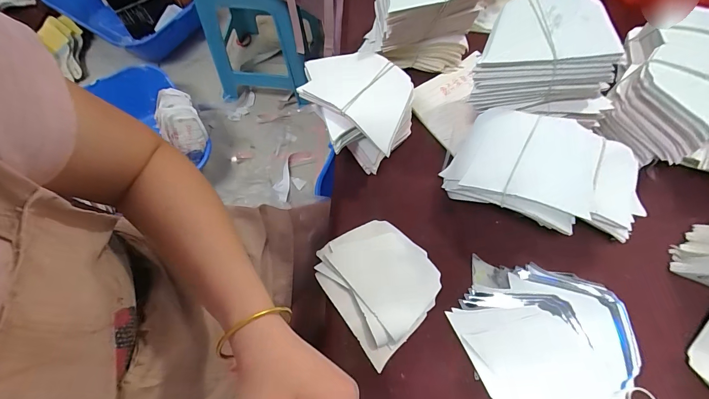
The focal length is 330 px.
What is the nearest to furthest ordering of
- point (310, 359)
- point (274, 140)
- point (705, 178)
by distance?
point (310, 359), point (705, 178), point (274, 140)

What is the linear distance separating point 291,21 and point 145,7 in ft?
2.567

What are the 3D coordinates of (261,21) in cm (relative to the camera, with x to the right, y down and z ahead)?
(-37.8, -72.2, 134.2)

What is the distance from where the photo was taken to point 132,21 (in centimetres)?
127.9

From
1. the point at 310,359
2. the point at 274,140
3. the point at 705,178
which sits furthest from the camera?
the point at 274,140

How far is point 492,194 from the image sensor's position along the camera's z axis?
0.353 metres

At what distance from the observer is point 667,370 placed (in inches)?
13.26

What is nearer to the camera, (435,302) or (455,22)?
(435,302)

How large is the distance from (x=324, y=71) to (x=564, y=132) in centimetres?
29.4

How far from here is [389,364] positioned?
13.36 inches

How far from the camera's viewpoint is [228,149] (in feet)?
3.957

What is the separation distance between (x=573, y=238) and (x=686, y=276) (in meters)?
0.125

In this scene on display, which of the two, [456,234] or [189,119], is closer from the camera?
[456,234]

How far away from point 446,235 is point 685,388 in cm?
27.3

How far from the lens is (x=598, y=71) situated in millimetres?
341

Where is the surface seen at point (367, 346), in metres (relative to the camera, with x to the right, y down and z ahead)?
(0.014, 0.154, 0.346)

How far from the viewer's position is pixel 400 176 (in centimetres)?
41.6

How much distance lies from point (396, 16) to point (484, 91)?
131mm

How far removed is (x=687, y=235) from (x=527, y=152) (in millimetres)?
229

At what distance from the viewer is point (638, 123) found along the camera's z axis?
1.309 feet

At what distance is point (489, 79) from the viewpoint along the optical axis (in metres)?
0.358

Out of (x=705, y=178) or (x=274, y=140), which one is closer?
(x=705, y=178)

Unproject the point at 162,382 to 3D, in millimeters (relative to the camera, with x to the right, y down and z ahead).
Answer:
(-169, 161, 291)
